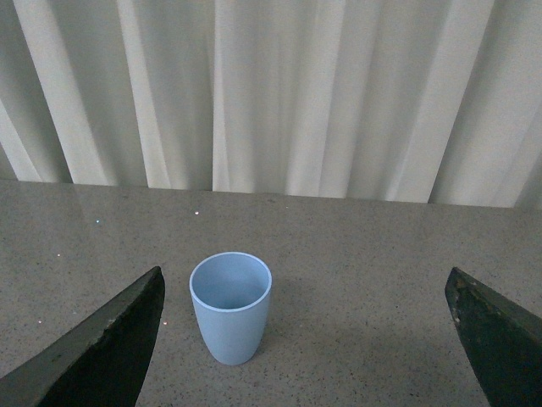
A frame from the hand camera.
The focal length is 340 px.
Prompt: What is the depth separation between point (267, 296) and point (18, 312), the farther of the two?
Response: 3.9 inches.

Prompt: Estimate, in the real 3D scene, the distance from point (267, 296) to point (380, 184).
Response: 17.4 inches.

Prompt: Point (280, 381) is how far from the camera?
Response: 13.9 inches.

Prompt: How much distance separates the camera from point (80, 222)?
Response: 23.2 inches.

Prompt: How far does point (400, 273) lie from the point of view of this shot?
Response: 19.7 inches.

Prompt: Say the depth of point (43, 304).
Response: 17.0 inches.

